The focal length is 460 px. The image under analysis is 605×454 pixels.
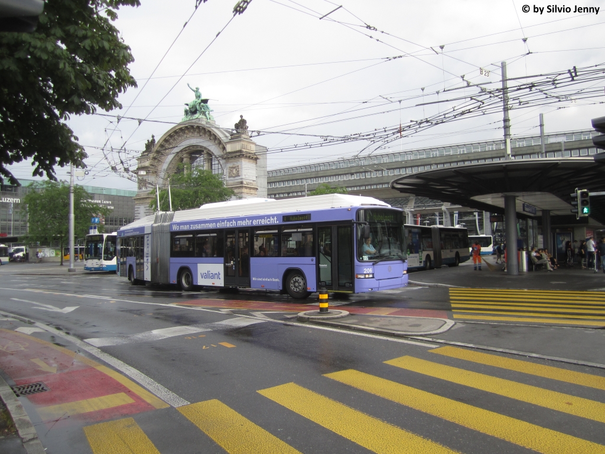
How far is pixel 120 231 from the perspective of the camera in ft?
80.3

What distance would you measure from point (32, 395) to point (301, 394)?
137 inches

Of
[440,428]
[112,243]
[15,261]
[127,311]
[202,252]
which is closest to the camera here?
[440,428]

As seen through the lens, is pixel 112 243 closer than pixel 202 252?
No

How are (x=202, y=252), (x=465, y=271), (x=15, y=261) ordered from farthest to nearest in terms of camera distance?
1. (x=15, y=261)
2. (x=465, y=271)
3. (x=202, y=252)

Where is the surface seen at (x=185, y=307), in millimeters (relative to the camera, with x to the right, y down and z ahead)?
(-3510, 2426, 13750)

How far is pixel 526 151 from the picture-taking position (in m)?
63.6

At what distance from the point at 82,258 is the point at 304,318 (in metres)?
65.6

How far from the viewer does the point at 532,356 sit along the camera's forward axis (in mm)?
7094

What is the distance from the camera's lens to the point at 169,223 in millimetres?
19859

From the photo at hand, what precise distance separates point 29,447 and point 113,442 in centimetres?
70

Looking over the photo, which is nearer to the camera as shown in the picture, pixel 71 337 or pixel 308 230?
pixel 71 337

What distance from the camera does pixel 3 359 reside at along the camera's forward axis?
7.79 m

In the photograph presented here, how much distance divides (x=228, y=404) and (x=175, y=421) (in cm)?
64

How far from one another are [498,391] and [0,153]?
8844 mm

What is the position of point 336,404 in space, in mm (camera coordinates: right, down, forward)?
(380, 1978, 5109)

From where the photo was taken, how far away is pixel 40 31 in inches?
277

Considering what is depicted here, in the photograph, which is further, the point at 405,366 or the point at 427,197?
the point at 427,197

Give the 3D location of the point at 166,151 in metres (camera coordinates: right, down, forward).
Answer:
(-19.14, -10.59, 64.25)

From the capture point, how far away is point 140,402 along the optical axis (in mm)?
5430

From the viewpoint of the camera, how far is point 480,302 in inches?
528

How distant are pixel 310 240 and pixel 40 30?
30.3 feet

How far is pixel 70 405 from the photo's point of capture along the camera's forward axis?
17.9ft
